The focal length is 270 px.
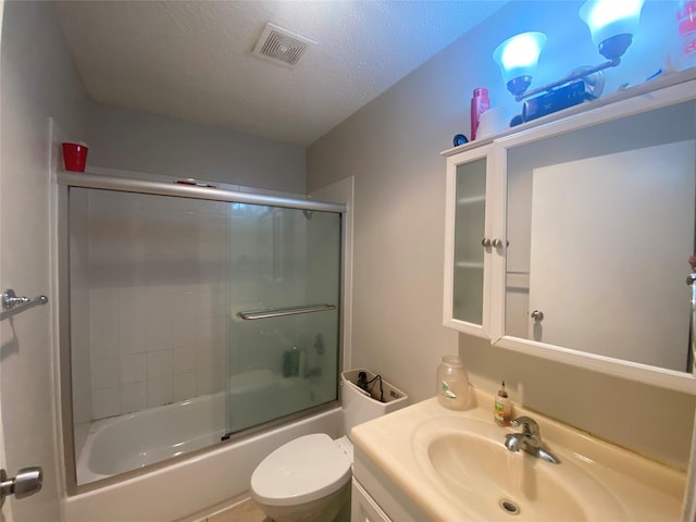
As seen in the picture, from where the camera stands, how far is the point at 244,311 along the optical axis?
1731 mm

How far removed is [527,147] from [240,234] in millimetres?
1584

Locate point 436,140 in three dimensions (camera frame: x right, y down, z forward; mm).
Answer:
(413, -560, 1259)

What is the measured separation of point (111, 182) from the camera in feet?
4.02

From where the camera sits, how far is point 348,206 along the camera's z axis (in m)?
1.87

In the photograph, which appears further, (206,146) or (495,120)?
(206,146)

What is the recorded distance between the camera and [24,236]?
0.88m

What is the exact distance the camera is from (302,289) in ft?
6.42

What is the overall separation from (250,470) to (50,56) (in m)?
2.15

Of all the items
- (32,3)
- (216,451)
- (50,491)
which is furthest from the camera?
(216,451)

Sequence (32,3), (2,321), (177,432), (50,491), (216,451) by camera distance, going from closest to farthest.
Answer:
(2,321) → (32,3) → (50,491) → (216,451) → (177,432)

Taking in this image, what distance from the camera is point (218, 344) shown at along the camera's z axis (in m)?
2.07

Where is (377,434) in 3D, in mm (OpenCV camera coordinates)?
(94, 546, 851)

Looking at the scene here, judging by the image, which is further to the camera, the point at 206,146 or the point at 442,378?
the point at 206,146

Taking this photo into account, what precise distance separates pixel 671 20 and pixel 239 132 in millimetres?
2210

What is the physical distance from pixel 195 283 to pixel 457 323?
182 centimetres

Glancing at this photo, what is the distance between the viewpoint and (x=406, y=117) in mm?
1428

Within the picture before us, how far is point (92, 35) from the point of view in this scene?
115cm

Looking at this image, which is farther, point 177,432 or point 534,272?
point 177,432

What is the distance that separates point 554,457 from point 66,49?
7.95 ft

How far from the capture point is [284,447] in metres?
1.37

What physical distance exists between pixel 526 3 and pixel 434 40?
14.0 inches

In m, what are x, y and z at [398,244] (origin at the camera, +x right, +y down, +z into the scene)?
(0.28, -0.09, 1.48)
